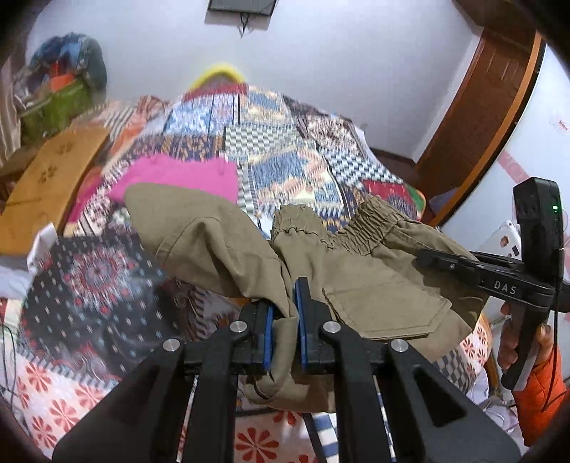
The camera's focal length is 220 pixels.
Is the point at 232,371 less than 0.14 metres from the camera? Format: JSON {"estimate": true}
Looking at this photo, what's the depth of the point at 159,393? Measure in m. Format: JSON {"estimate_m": 0.043}
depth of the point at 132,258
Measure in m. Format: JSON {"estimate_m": 0.223}
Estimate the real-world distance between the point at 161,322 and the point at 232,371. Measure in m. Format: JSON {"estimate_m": 0.200}
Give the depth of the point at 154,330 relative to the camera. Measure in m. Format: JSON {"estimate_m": 0.196}
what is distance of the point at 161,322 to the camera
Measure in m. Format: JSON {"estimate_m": 0.206}
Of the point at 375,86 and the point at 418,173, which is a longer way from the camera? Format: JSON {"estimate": "point at 418,173"}
